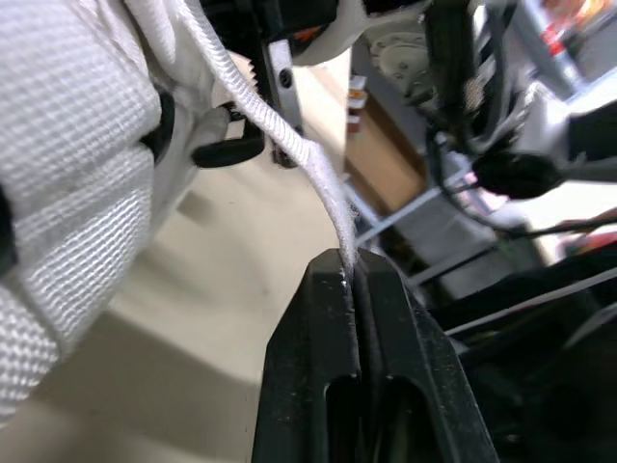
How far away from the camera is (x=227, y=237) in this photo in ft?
0.500

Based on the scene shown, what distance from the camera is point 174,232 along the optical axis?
0.133 metres

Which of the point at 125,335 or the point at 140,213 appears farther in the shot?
the point at 125,335

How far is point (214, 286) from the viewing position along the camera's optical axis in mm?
134

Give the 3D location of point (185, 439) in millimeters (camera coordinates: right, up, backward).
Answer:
(-33, -55, -99)

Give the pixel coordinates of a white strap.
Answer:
(288,145)

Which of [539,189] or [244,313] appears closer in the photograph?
[244,313]

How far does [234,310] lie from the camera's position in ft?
0.446

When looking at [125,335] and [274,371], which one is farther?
[125,335]

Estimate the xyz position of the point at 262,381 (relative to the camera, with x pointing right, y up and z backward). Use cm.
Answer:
(-0.7, -2.4, -6.0)

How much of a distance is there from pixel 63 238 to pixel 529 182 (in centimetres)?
30.6

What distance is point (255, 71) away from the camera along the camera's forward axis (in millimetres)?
136

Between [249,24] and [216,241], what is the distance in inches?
3.00

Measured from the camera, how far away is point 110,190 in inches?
2.42

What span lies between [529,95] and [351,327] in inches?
10.78

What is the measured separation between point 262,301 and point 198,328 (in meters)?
0.034

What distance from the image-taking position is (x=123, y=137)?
0.061 meters

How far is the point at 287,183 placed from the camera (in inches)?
8.32
